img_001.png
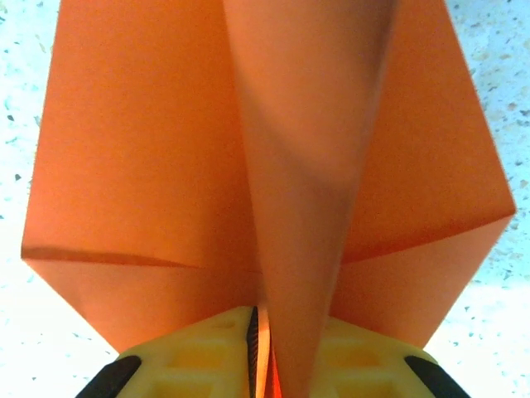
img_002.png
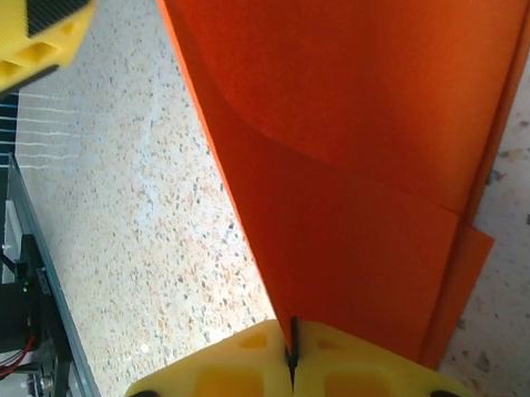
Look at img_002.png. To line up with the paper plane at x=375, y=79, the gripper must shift right.
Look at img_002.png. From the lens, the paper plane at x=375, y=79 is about 9.5 cm away.
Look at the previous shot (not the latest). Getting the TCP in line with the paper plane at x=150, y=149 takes 3.0 cm left and 4.9 cm up.
